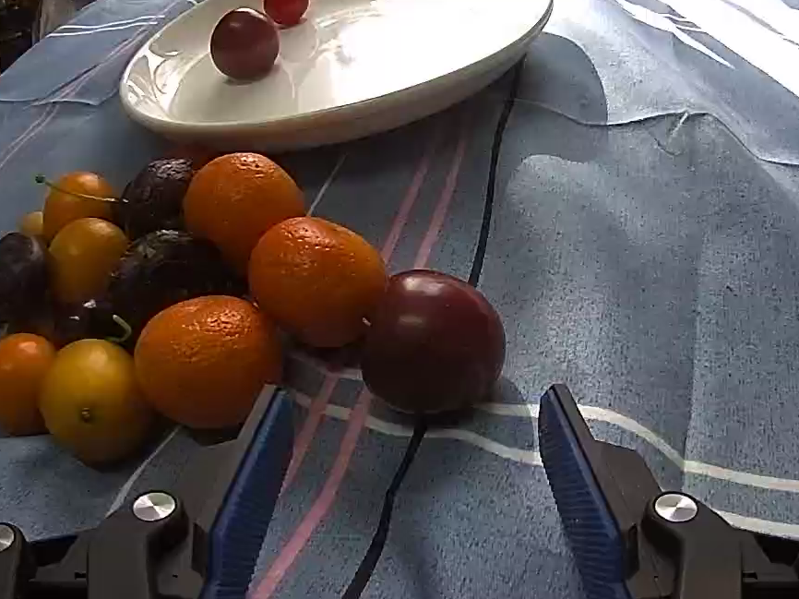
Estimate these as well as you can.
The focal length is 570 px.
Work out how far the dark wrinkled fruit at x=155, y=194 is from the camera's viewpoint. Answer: 19.5 centimetres
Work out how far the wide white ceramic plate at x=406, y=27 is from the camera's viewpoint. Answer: 33.6 centimetres
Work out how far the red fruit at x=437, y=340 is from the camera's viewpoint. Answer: 13.8 centimetres
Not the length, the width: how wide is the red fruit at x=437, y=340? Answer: 3.6 centimetres
